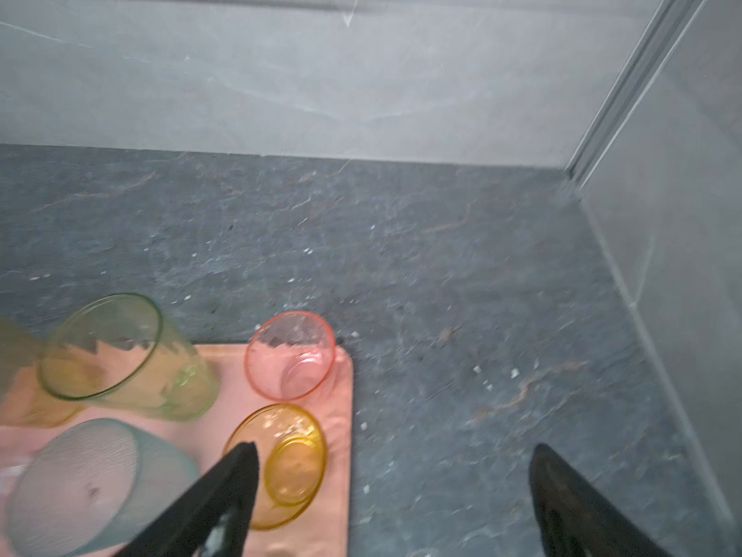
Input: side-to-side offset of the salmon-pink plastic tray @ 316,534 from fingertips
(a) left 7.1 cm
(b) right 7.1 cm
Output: (a)
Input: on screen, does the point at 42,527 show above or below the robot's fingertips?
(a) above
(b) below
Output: (b)
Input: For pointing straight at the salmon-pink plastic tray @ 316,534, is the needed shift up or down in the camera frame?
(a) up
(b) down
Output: (b)
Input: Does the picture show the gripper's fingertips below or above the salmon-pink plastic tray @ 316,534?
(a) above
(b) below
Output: (a)
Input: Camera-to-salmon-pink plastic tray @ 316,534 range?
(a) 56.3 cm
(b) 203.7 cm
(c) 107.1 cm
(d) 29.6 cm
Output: (d)
